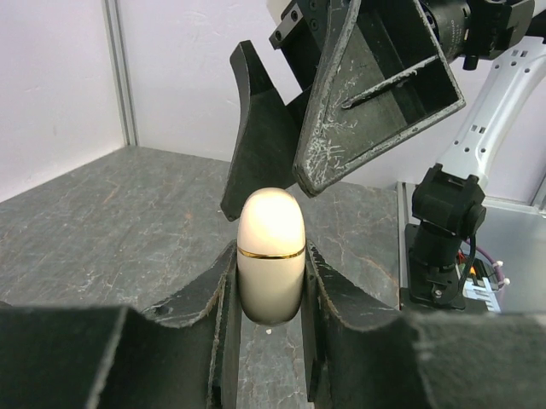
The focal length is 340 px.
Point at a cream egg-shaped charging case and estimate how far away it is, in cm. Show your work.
Pixel: (271, 227)
Edge pixels: (271, 188), (271, 325)
Size in pixels = 325 - 188 = 137 px
Physical size ≈ 4.6 cm
Distance = focal length × physical size / size in pixels = 340 × 4.6 / 137 = 11.4 cm
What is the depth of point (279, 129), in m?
0.22
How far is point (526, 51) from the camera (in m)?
0.41
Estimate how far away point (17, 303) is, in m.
0.40
